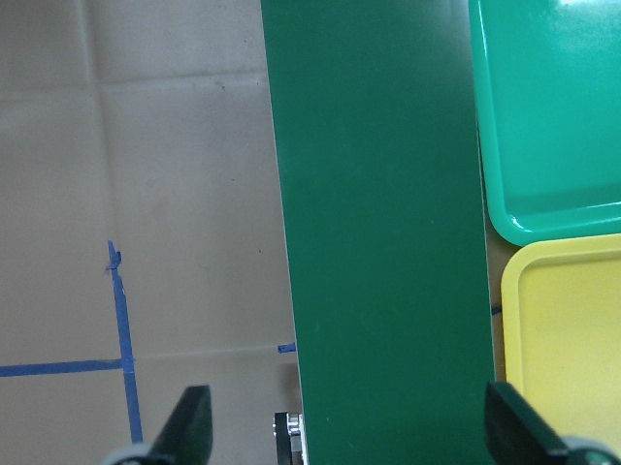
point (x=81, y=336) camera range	41 cm.
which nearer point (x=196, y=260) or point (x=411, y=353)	Point (x=411, y=353).
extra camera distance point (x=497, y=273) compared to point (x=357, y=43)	8 cm.
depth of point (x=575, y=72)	39 cm.
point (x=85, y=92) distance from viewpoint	39 cm.
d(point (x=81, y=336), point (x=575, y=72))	50 cm.
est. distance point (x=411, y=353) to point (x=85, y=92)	35 cm.
